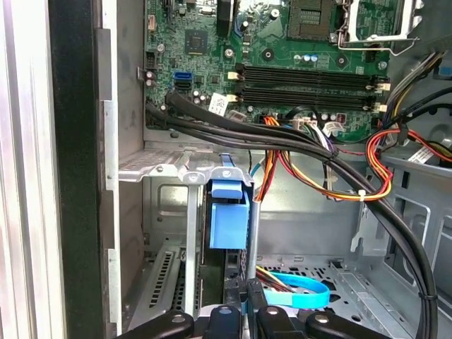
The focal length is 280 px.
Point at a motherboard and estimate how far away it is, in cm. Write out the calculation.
Location: (267, 54)
Opposite edges: (145, 70), (386, 70)
Size in the image = 386 - 145 = 241 px
Physical size ≈ 24.3 cm
Depth = focal length · physical size / size in the image = 280 · 24.3 / 241 = 28.2 cm
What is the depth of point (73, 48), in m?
0.12
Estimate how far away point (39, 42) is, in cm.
11.9
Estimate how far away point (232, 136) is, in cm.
21.9
